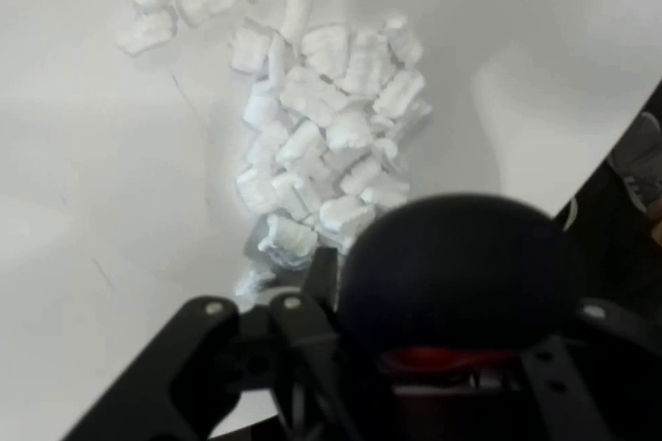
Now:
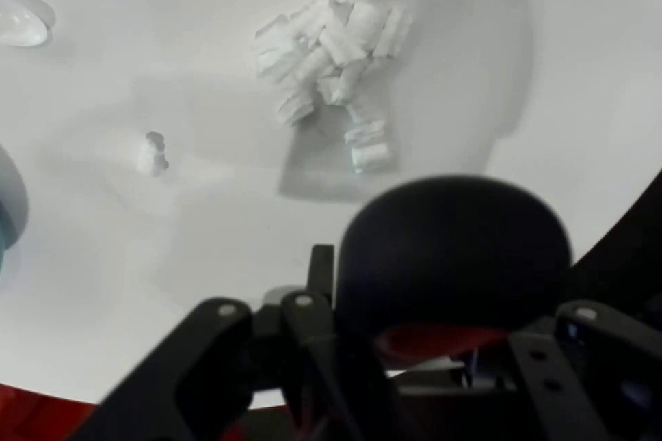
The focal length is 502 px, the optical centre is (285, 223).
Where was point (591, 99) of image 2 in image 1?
[488, 134]
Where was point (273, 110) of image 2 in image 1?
[110, 25]
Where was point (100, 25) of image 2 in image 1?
out of view
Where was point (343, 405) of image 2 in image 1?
on the gripper
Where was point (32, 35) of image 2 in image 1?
out of view
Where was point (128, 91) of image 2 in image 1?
out of view
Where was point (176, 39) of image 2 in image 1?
out of view
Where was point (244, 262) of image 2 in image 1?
[14, 247]
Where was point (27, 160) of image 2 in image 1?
out of view
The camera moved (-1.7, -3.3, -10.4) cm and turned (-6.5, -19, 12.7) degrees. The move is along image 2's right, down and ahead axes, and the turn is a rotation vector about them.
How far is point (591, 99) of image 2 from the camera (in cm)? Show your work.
Match in image 1: (488, 134)
Lens distortion: small
With the camera's turn undone = (488, 134) rotated by (6.5, 19, -12.7) degrees = (692, -30)
Parallax in y = -30 - 99 = -129 px
Pixels from centre = -30 - 223 = -253 px
Depth = (focal length * move down - pixels from centre * move ahead) / parallax = (502 * (-3.3) - (-253) * (-10.4)) / (-129) = (-1656.6 - 2631.2) / (-129) = -4287.8 / (-129) = 33.2 cm
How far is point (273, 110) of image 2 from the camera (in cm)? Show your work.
Match in image 1: (110, 25)
Lens distortion: small
With the camera's turn undone = (110, 25) rotated by (6.5, 19, -12.7) degrees = (234, -2)
Parallax in y = -2 - 110 = -112 px
Pixels from centre = -2 - 223 = -225 px
Depth = (focal length * move down - pixels from centre * move ahead) / parallax = (502 * (-3.3) - (-225) * (-10.4)) / (-112) = (-1656.6 - 2340) / (-112) = -3996.6 / (-112) = 35.7 cm
